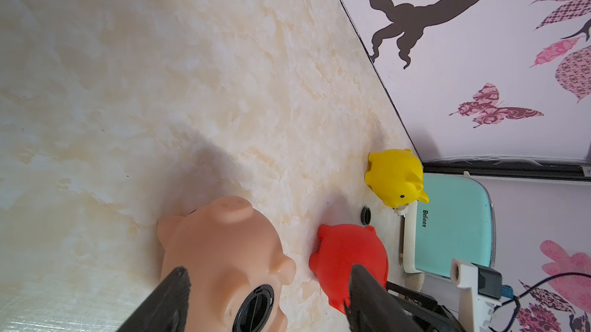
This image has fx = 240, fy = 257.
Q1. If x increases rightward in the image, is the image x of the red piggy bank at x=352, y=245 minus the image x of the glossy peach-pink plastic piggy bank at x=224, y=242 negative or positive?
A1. Positive

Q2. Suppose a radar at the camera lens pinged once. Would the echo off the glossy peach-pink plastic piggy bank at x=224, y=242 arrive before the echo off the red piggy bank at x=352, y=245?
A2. Yes

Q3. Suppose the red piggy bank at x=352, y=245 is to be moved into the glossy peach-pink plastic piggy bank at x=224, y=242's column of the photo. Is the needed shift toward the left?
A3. Yes

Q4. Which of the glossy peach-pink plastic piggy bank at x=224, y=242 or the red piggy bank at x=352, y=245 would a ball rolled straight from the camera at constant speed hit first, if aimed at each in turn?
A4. The glossy peach-pink plastic piggy bank

